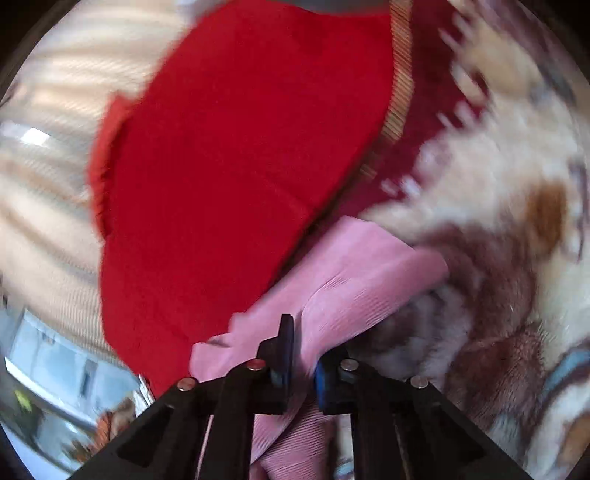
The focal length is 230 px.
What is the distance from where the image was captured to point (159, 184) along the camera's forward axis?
1.385 ft

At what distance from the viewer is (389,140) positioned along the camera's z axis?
0.743ft

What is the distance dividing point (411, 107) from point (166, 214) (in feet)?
1.645

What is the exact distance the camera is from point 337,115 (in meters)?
0.284

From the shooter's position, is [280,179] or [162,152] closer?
[280,179]

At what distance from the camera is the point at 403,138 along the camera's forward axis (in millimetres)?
203

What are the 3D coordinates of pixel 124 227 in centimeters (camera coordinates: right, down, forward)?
(-50.8, -9.4, 50.9)

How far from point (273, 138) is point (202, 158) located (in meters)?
0.151

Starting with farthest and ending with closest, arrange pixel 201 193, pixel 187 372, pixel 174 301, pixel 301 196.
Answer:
1. pixel 187 372
2. pixel 174 301
3. pixel 201 193
4. pixel 301 196

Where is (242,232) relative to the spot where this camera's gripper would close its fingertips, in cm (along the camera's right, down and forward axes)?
(-10.0, -8.4, 25.3)

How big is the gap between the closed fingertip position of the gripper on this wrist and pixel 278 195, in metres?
0.251

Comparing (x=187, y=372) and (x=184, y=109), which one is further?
(x=187, y=372)

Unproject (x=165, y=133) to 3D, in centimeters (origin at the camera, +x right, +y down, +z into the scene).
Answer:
(-29.6, -27.8, 38.1)

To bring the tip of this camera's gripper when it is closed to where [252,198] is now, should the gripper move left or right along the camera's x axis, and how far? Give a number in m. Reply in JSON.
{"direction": "left", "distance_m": 0.077}

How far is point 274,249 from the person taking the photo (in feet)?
1.212

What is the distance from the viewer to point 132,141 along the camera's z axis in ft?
1.356

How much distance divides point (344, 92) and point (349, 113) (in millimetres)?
39

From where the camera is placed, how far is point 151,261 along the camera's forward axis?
504mm

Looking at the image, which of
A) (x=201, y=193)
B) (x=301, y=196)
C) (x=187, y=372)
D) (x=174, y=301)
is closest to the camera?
(x=301, y=196)

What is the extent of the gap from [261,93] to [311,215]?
0.237 m

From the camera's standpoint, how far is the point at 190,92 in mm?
342

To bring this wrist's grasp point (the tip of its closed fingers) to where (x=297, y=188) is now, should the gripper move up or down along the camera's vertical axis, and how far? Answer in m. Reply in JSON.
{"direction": "up", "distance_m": 0.142}

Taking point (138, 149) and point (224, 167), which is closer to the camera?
point (224, 167)

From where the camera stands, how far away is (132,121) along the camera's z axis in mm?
398

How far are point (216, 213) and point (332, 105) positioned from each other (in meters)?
0.275

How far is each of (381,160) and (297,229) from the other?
0.165 m

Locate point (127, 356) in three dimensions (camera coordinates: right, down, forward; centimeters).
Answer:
(-79.6, 44.8, 75.8)
